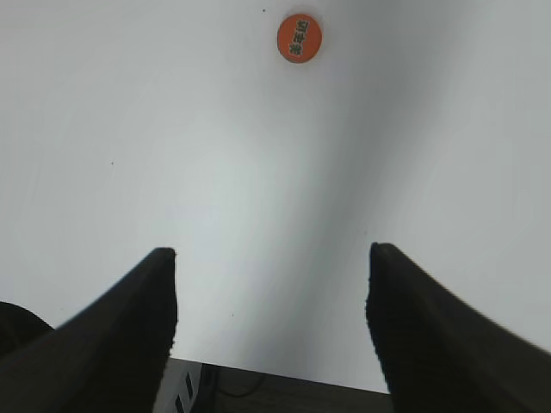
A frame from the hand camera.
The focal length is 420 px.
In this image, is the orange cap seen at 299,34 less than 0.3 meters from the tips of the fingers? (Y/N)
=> Y
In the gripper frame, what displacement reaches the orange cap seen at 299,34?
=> 0.019 meters right, then 0.053 meters up, then 0.176 meters forward
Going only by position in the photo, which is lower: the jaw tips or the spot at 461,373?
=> the spot at 461,373
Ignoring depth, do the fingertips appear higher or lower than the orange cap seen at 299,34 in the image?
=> lower
